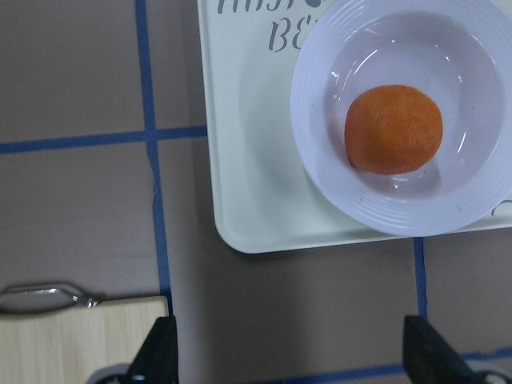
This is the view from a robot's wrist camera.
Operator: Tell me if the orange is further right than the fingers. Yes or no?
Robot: Yes.
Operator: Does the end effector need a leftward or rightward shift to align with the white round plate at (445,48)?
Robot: The white round plate lies to the gripper's right.
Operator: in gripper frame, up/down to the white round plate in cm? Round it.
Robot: In the end effector frame, the vertical misalignment between the approach axis and the white round plate is 17 centimetres up.
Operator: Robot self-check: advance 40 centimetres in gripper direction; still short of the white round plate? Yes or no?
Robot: No.
